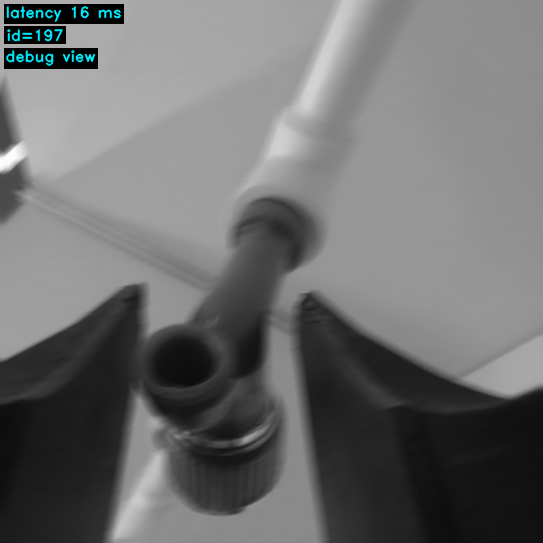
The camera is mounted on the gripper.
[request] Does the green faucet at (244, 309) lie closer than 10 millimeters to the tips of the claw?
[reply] nope
